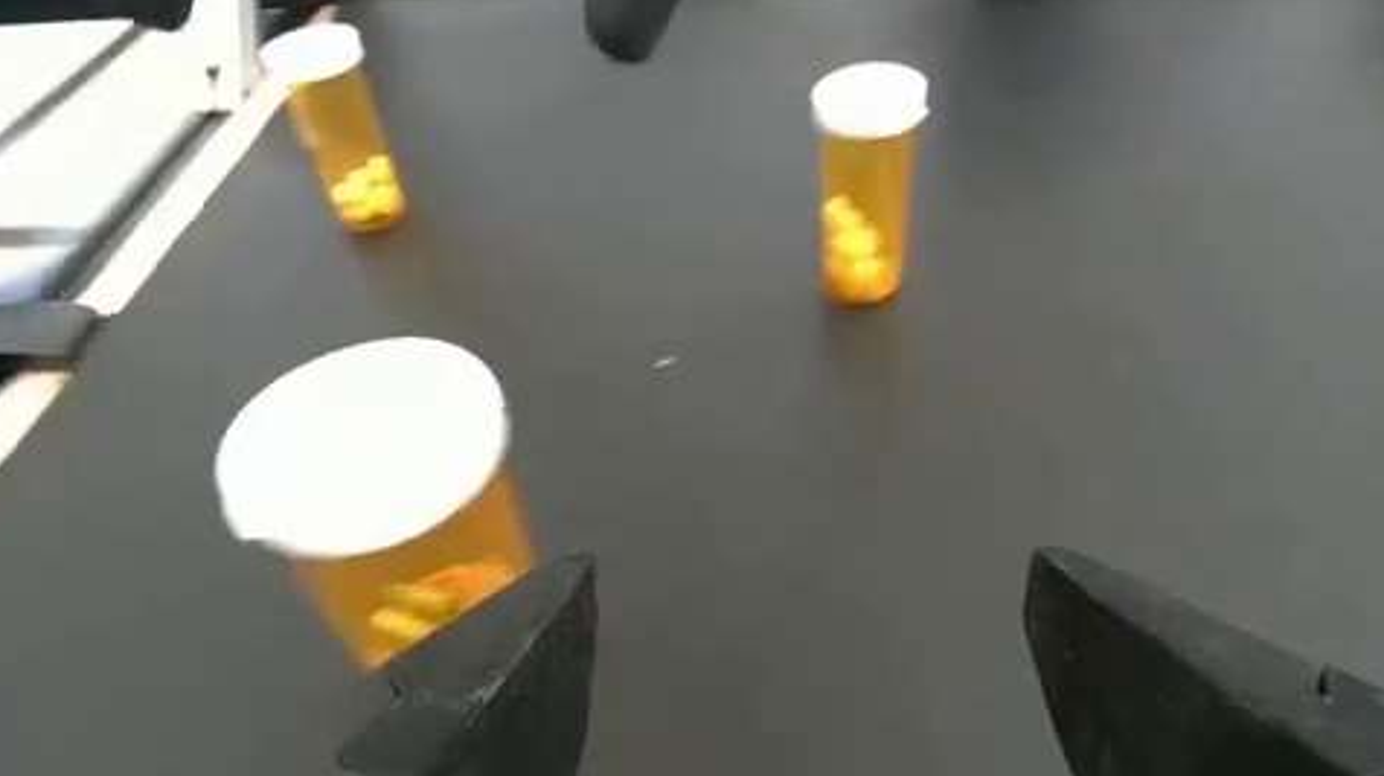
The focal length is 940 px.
* **the white cap at (361, 446) est. width:** 1.9 in.
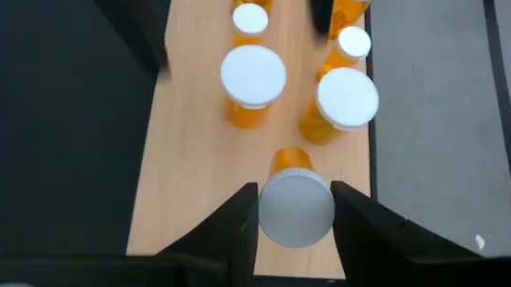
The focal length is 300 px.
* **the orange white-capped medicine bottle at (341, 110) est. width:** 1.5 in.
